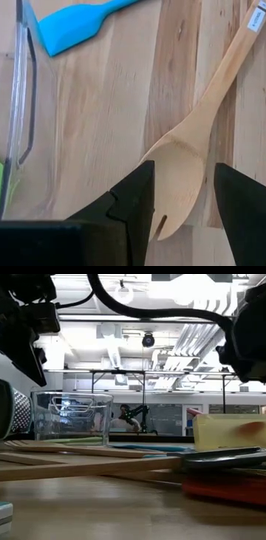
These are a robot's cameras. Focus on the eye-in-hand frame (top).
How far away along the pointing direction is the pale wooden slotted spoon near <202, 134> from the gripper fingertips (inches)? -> about 4.6 inches
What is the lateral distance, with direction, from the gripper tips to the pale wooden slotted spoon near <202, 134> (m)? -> right by 0.026 meters
